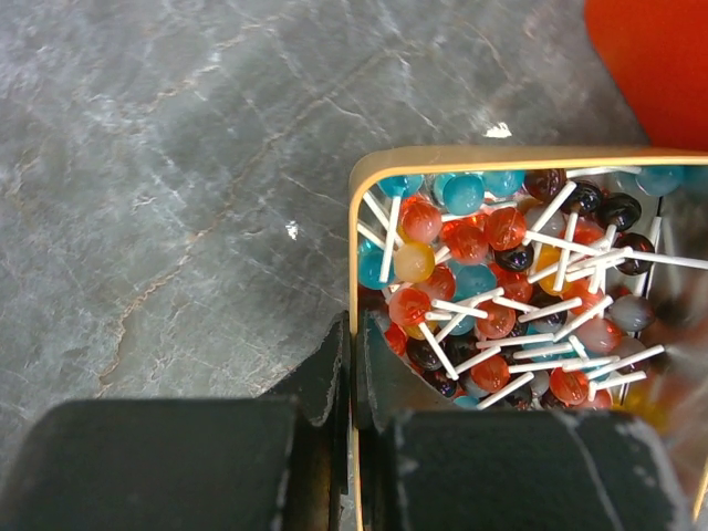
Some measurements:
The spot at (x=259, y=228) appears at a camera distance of 6.4 inches.
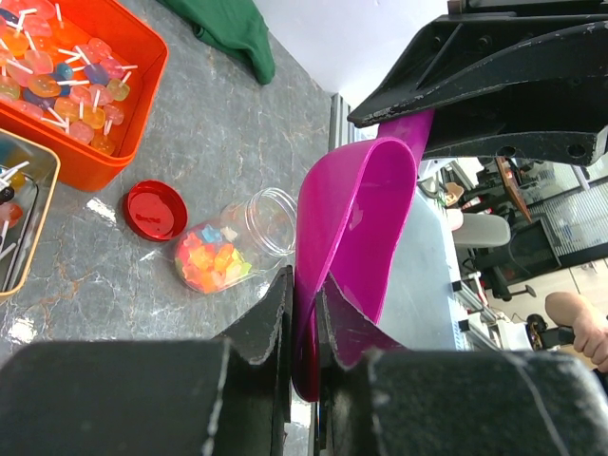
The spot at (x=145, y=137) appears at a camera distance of 16.1 inches.
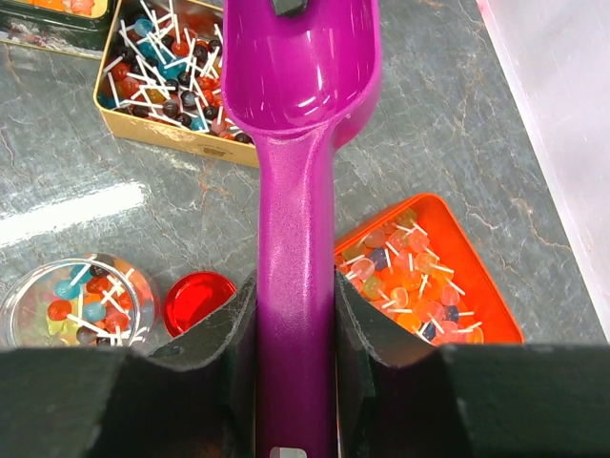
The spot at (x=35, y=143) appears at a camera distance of 12.0 inches.
